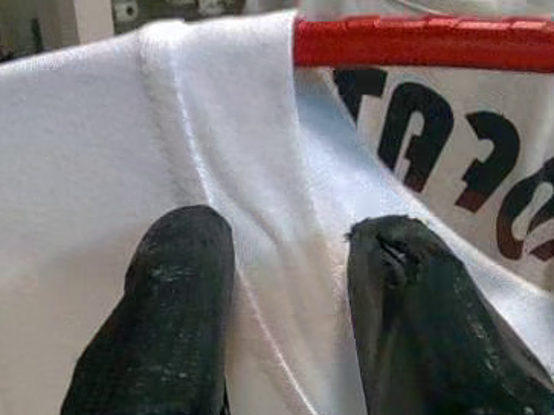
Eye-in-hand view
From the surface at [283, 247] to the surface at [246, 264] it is 0.7 centimeters.
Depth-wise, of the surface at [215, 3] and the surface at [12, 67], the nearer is the surface at [12, 67].
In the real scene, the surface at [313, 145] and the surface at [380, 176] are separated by 1.7 centimeters, point to point.
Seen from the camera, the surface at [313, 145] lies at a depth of 11.6 centimeters.
